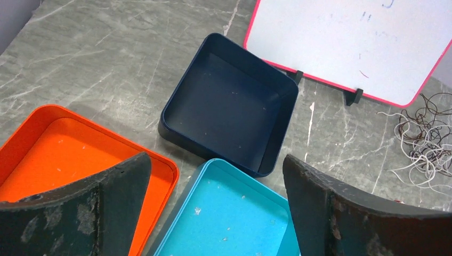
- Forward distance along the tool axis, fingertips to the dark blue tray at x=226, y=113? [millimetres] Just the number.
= 197
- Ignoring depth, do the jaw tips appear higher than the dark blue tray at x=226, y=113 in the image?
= no
